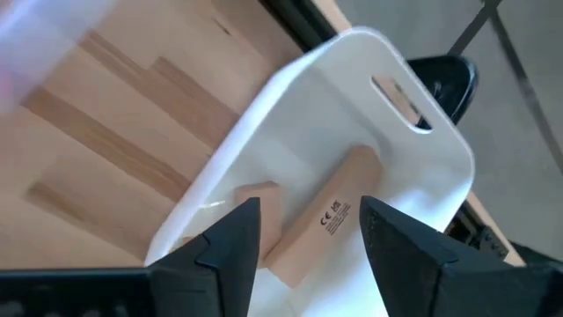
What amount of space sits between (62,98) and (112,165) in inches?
1.79

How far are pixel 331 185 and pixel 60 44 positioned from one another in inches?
7.56

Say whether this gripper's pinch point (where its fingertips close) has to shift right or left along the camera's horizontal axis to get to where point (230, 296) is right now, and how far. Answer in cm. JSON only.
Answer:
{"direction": "left", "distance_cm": 2.4}

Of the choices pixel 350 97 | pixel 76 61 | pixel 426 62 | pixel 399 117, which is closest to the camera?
pixel 76 61

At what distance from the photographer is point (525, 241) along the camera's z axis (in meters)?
2.147

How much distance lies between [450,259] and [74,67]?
0.649 ft

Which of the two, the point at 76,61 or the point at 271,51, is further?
the point at 271,51

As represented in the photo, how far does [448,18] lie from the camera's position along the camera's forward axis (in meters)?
1.441

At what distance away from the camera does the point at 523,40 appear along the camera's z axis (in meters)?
1.695

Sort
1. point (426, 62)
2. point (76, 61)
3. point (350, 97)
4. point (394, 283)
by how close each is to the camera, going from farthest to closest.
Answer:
point (426, 62)
point (350, 97)
point (76, 61)
point (394, 283)

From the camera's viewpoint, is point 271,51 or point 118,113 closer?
point 118,113

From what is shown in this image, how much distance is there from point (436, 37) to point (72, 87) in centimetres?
165.0

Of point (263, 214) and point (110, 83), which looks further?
point (263, 214)

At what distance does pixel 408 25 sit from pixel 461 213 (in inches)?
51.84

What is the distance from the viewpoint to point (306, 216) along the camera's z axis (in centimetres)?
21.7

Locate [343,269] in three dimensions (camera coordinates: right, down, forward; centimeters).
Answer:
(4.5, 8.6, 22.3)

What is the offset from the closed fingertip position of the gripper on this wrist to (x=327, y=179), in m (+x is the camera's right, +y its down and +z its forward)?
(0.024, -0.002, 0.126)

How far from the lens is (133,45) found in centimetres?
16.9

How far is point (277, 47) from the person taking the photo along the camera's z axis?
20.4 centimetres

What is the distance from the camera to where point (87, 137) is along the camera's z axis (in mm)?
168

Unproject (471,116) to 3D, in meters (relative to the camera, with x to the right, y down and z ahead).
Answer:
(1.074, -0.247, 1.634)

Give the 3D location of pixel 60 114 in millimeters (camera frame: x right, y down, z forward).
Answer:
(-129, -25, 161)

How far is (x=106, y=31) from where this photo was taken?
16.2 cm

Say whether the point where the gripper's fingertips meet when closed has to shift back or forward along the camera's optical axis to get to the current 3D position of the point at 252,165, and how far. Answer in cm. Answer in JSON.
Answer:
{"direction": "forward", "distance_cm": 10.0}

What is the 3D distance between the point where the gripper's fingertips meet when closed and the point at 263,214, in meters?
0.101

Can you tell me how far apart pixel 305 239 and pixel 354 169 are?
0.219 feet

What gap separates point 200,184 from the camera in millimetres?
175
